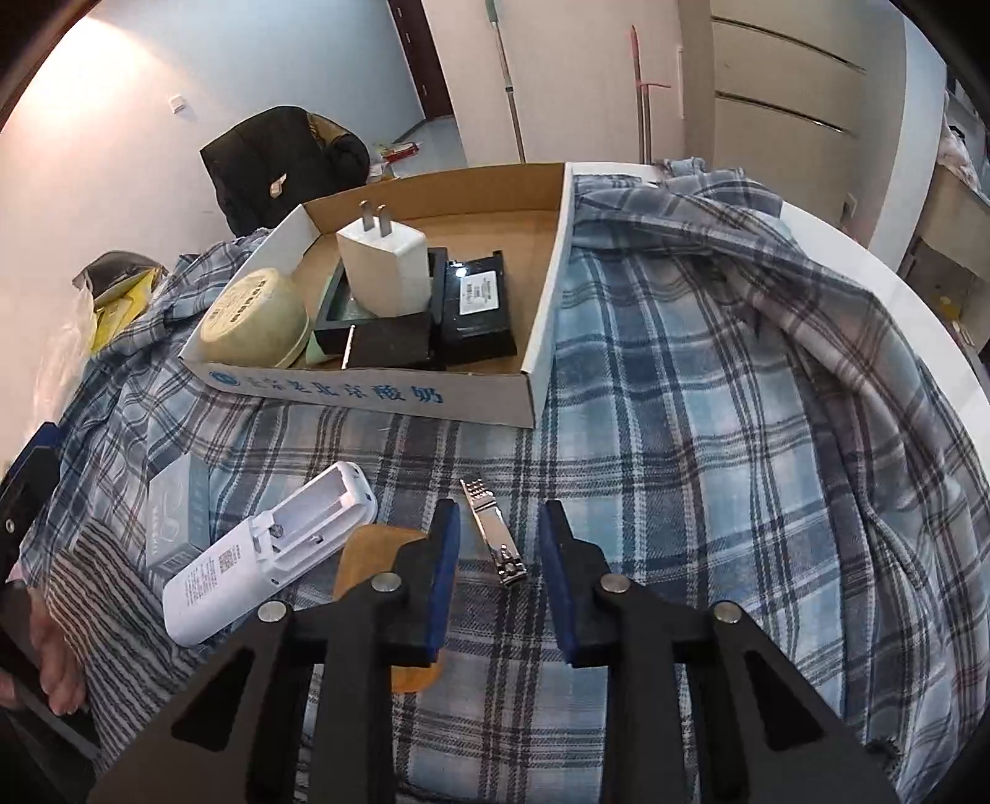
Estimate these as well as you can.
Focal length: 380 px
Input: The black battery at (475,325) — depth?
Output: About 0.18 meters
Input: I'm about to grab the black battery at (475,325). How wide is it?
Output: About 0.03 meters
